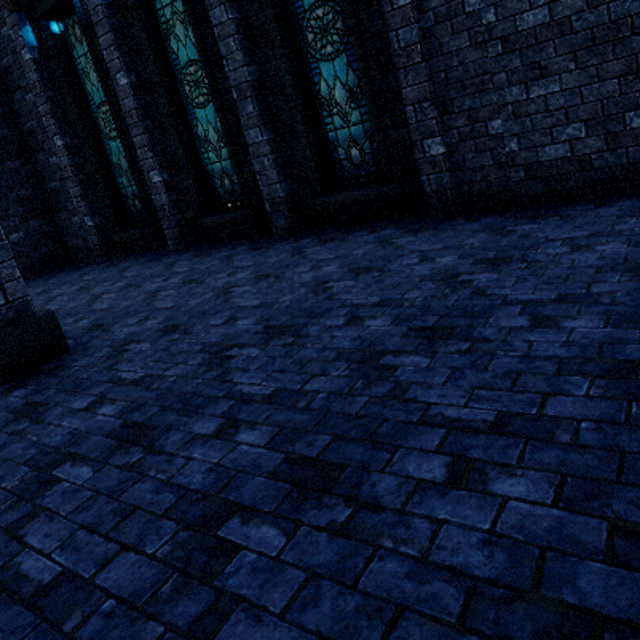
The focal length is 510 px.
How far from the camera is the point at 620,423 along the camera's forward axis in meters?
2.29

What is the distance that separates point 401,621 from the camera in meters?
1.78

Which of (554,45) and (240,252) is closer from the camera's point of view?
(554,45)

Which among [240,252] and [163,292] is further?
[240,252]

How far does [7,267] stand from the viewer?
5.25m

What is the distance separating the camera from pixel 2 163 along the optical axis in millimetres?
12070

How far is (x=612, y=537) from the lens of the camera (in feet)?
5.95

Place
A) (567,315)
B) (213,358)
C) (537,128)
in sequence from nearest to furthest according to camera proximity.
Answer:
(567,315) < (213,358) < (537,128)

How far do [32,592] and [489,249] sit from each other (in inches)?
173

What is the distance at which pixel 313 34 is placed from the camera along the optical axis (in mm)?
7346

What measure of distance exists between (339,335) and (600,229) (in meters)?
2.80

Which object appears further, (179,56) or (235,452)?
(179,56)

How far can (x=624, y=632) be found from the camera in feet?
5.06

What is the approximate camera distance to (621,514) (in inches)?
74.0

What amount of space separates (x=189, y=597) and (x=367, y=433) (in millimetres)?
1085

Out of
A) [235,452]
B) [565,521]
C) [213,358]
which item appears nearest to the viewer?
[565,521]

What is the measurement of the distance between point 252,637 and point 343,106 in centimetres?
725

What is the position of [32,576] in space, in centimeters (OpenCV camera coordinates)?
(-127, 111, 250)

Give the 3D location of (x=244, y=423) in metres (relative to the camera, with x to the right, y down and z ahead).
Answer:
(-0.44, 0.60, 3.22)

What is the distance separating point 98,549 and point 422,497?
1.49m

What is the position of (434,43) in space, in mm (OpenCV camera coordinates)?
(1472, -3533, 6029)

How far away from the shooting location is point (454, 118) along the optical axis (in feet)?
20.8

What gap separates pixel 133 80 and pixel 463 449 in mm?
9780
